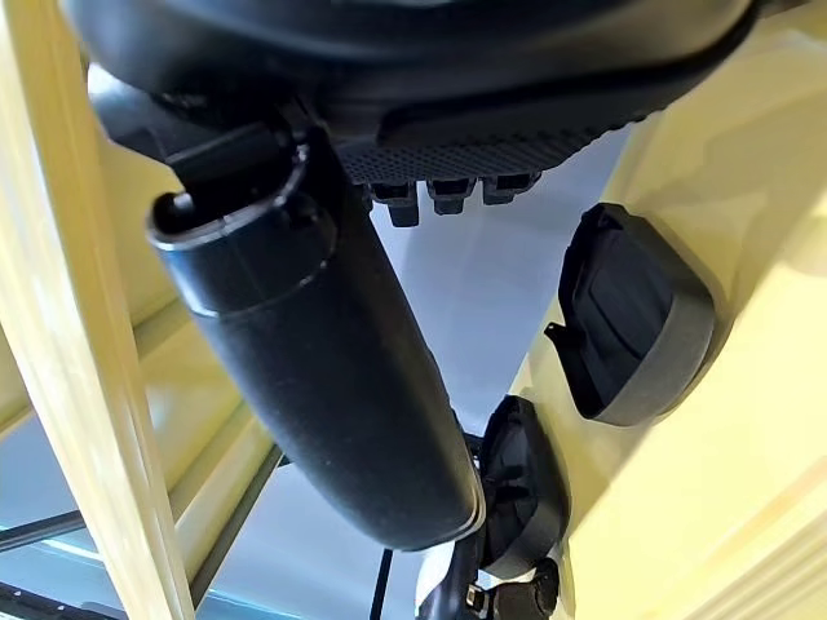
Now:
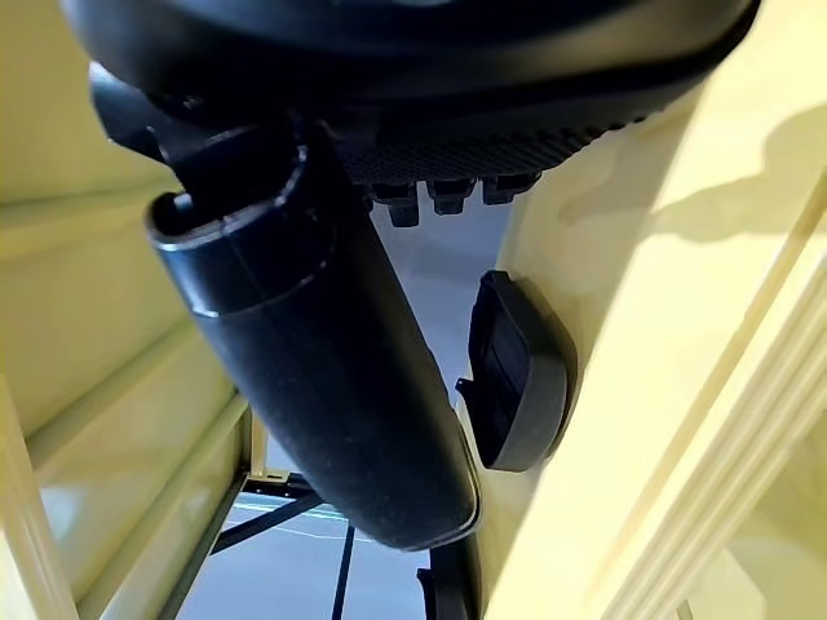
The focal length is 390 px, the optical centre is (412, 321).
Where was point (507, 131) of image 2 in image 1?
on the gripper
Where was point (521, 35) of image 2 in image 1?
on the gripper
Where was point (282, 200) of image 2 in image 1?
on the gripper
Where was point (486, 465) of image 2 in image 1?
[587, 415]
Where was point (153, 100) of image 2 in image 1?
on the gripper
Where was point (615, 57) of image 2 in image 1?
on the gripper
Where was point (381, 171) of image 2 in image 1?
on the gripper
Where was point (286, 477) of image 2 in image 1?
hidden
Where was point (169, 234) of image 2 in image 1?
on the gripper
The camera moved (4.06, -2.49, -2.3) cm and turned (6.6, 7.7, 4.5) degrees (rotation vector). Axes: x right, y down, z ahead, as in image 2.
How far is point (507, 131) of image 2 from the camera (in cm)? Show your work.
Same point in image 1: it moves with the camera, so can't triangulate
Depth: about 6.7 cm
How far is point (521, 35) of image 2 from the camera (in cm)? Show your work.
Same point in image 1: it moves with the camera, so can't triangulate
Depth: about 5.1 cm
